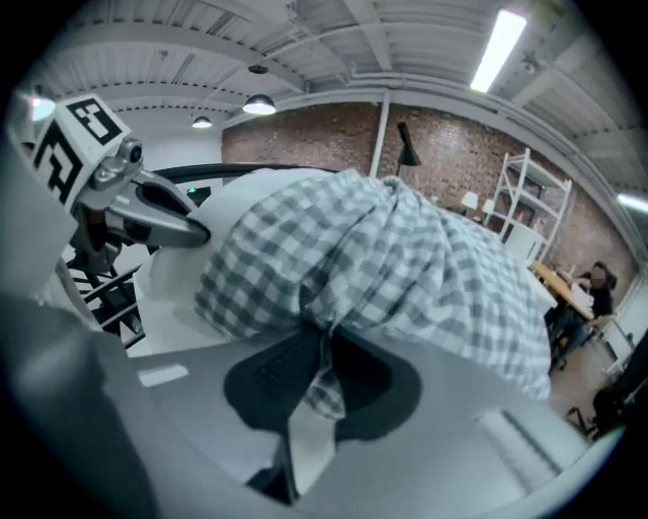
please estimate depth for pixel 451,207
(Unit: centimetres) 209cm.
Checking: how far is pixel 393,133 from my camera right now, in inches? 83in.
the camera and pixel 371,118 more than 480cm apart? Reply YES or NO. NO.
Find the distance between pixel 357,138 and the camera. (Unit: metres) 2.46m.
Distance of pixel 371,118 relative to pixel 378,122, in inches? 6in.
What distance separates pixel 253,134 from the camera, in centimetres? 361cm.
